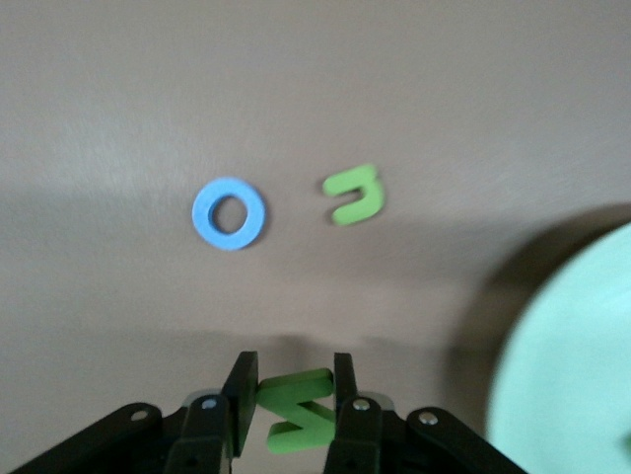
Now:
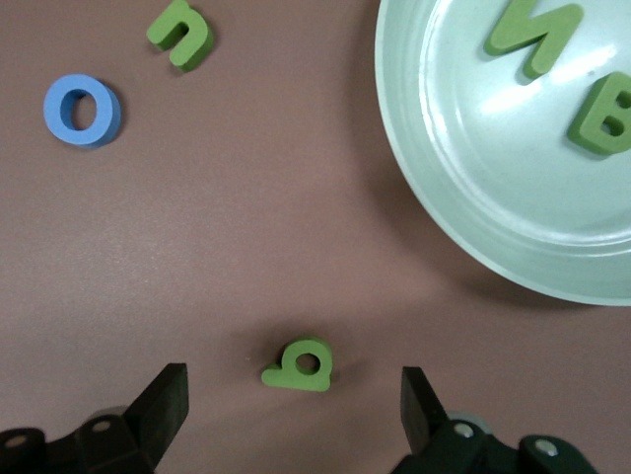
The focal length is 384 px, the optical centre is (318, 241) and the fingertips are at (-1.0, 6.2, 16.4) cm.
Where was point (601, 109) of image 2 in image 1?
out of view
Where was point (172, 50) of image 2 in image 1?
[339, 206]
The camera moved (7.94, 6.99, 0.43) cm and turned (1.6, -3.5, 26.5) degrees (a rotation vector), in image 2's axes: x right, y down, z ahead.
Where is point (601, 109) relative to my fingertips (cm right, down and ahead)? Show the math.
Same point in image 1: out of view, so can't triangulate
Estimated depth ≈ 16.2 cm
Right of the camera ≈ 12.1 cm
Down from the camera ≈ -5.6 cm
Offset = (right, down, depth) - fingertips = (12.1, -5.6, 16.2) - (-1.0, 6.2, 16.4) = (13.1, -11.8, -0.2) cm
Between the fingers? no
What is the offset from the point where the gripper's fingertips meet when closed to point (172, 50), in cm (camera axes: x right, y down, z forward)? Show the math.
Same point in image 1: (339, 206)
Lens distortion: small
Corrected for the turn = (339, 206) rotated by (-1.6, 3.5, -26.5) degrees = (346, 205)
Disparity in x = 346 - 172 = 174 px
Pixels from centre = 346 - 318 = 28 px
Depth = (focal length * move right - pixels from centre * move ahead) / disparity = (384 * 7.94 - 28 * 0.43) / 174 = (3048.96 - 12.04) / 174 = 3036.92 / 174 = 17.5 cm
Right of the camera ≈ -6.8 cm
Down from the camera ≈ -8.8 cm
Offset = (right, down, depth) - fingertips = (-6.8, -8.8, 17.5) - (-1.0, 6.2, 16.4) = (-5.8, -15.0, 1.1) cm
Between the fingers? no
